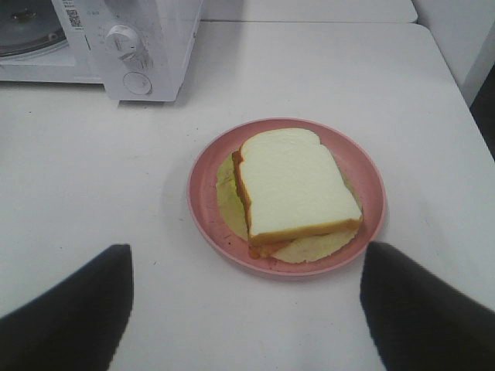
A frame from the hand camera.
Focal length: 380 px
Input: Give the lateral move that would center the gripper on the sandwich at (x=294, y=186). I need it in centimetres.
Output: Right by 5.2 cm
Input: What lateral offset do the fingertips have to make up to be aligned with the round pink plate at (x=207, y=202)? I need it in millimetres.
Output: Left by 38 mm
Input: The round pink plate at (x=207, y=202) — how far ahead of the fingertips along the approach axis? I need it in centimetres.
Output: 28.4 cm
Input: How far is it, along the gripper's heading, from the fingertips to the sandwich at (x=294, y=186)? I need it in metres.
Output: 0.251 m
